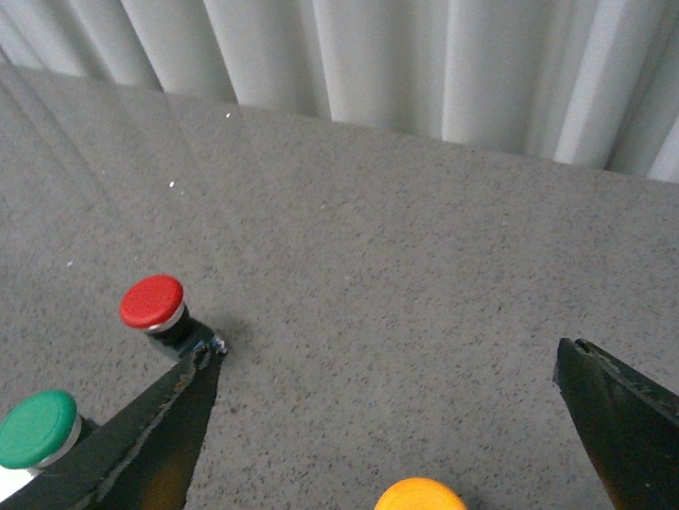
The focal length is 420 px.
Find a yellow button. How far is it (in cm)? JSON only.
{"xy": [414, 493], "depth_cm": 16.5}
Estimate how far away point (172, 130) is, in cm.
55.1
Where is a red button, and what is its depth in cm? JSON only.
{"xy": [154, 298], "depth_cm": 24.6}
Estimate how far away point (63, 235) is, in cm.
42.9
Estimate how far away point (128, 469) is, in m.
0.07
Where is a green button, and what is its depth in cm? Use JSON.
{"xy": [36, 429], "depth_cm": 19.9}
